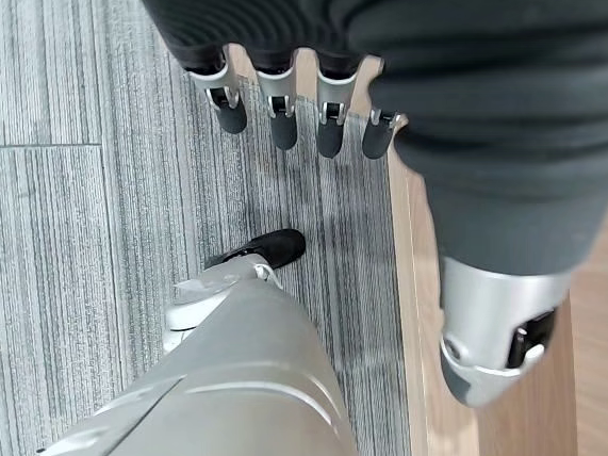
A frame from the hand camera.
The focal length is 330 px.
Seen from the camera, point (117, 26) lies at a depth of 59 centimeters.
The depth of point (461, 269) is 8 centimeters.
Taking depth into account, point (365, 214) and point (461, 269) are 60 centimeters apart.
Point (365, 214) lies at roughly 67 centimeters from the camera.
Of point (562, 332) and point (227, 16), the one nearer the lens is point (227, 16).
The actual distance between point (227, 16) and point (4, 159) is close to 67 centimeters.
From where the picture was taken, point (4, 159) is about 55 centimeters away.
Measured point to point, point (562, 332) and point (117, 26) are 102 centimeters apart.
